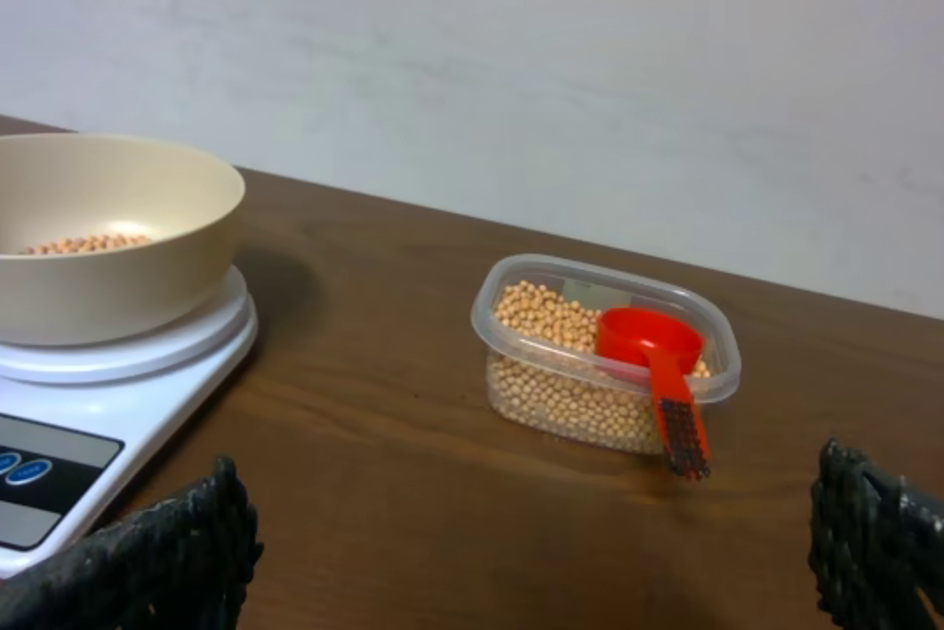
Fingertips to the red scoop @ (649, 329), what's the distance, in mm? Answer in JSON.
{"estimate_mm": 281}
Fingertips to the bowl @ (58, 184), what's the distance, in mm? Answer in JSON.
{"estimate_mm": 398}
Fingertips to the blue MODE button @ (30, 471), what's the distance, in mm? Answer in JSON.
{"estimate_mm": 264}
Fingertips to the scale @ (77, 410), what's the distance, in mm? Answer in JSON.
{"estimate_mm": 281}
